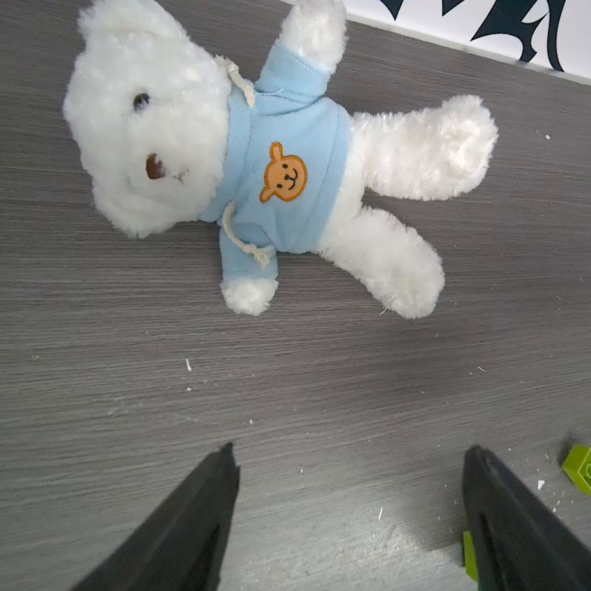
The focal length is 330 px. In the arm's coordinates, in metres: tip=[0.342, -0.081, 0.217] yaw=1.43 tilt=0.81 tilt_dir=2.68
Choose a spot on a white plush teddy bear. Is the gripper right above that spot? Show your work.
White plush teddy bear: pixel (271, 164)
Going straight down, the gripper lands at: (269, 417)
Offset right in the image ≈ -0.018 m
Offset up in the image ≈ 0.165 m
Image right, in the arm's axes = (cos(yaw), sin(yaw)) = (cos(1.43), sin(1.43)) = (0.140, 0.990)
Image up, in the arm's axes = (-sin(yaw), cos(yaw)) = (-0.990, 0.140)
Move = offset right * image right + offset up * image up = -0.018 * (0.140, 0.990) + 0.165 * (-0.990, 0.140) = (-0.166, 0.005) m
Target = tip + move = (0.342, -0.081) + (-0.166, 0.005) = (0.176, -0.076) m
Length of the move = sqrt((-0.166)^2 + 0.005^2) = 0.166 m
Lined up (within 0.02 m)? 0.166 >= 0.02, so no
